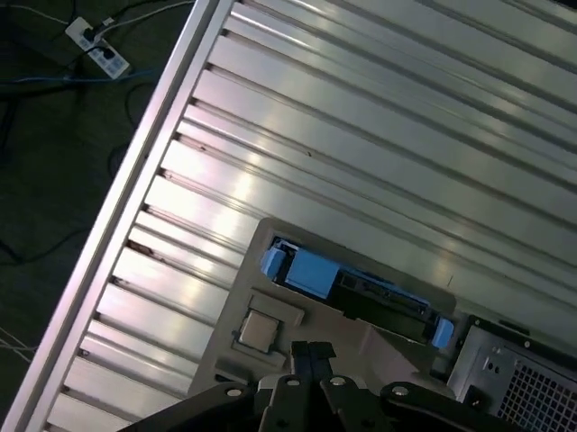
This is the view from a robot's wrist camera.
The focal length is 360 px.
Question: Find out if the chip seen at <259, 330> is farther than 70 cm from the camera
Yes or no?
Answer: No

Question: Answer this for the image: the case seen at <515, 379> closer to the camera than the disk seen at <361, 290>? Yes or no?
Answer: No

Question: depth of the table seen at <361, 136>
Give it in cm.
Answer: 37.4

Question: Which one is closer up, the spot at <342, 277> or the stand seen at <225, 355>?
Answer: spot at <342, 277>

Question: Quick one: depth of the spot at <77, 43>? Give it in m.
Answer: 1.162

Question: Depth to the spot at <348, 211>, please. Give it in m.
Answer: 0.369

